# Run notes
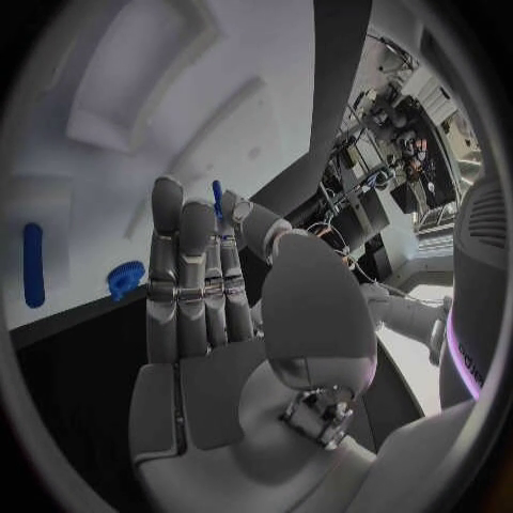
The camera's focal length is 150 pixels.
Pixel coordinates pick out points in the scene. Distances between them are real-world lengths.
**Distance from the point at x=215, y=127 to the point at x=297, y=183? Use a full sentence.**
Measured point to point, the point at x=297, y=183 and the point at x=215, y=127 are 29.0 cm apart.

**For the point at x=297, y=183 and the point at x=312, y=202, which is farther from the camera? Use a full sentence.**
Given the point at x=297, y=183 and the point at x=312, y=202, the farther one from the lens is the point at x=312, y=202.

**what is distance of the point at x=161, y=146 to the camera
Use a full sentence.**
In this image, the depth of the point at x=161, y=146 is roughly 7.8 cm.

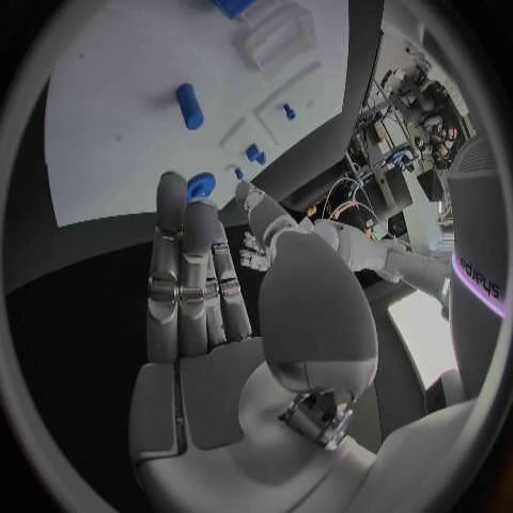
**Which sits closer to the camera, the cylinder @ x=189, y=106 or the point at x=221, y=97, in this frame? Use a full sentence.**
Of the cylinder @ x=189, y=106 and the point at x=221, y=97, the shallower in depth is the cylinder @ x=189, y=106.

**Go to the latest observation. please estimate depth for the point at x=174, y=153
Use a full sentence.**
The estimated depth of the point at x=174, y=153 from the camera is 16.2 cm.

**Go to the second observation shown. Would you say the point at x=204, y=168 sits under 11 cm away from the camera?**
No

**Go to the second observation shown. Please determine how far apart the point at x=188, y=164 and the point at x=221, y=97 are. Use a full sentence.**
The point at x=188, y=164 and the point at x=221, y=97 sit about 10.0 cm from each other.

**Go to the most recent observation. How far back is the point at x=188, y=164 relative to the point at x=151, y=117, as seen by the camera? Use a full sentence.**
Along the optical axis, the point at x=188, y=164 is offset behind the point at x=151, y=117 by 9.6 cm.

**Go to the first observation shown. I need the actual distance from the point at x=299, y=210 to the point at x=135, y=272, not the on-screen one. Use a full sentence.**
The distance of the point at x=299, y=210 from the point at x=135, y=272 is about 137.1 cm.

